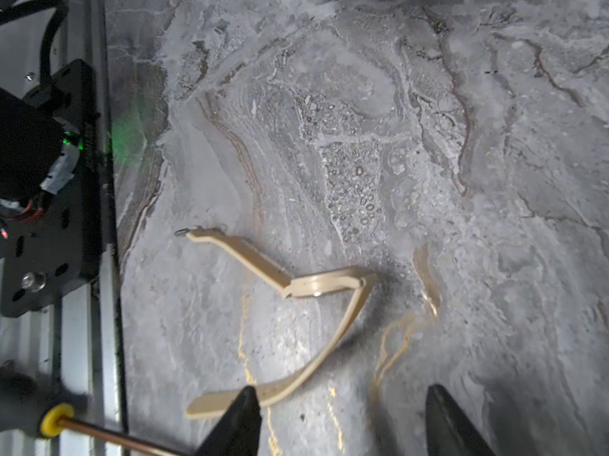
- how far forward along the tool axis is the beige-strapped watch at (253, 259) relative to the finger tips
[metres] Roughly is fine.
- Around 0.08 m to go.
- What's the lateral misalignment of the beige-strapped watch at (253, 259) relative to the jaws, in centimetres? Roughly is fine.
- I'd say 5 cm to the left.
